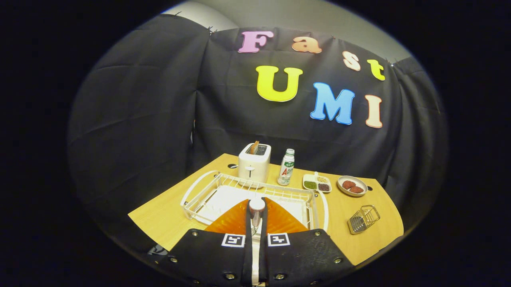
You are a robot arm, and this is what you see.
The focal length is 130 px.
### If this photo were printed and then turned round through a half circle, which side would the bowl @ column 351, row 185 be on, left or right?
Left

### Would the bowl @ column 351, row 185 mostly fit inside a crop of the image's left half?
No

